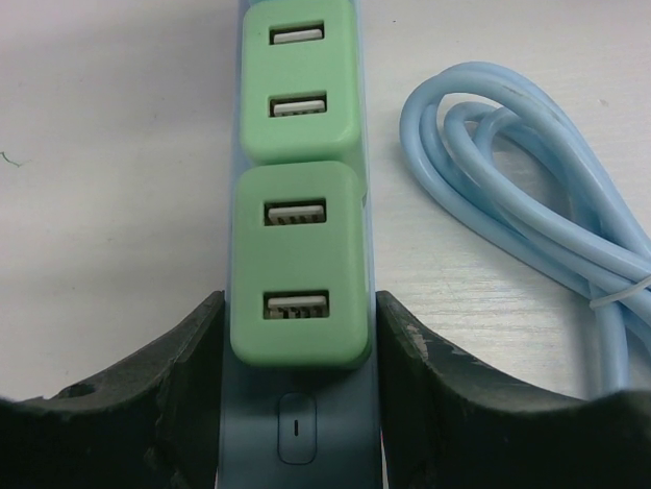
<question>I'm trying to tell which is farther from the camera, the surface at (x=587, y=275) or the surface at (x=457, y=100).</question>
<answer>The surface at (x=457, y=100).</answer>
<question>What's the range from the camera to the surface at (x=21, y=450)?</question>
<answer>Approx. 4.1 centimeters.</answer>
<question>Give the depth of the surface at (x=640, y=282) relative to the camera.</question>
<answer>Approx. 12.7 centimeters.</answer>
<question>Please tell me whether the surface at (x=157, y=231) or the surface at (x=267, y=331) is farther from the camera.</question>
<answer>The surface at (x=157, y=231).</answer>
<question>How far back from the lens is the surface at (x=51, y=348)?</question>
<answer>Approx. 16.6 centimeters.</answer>
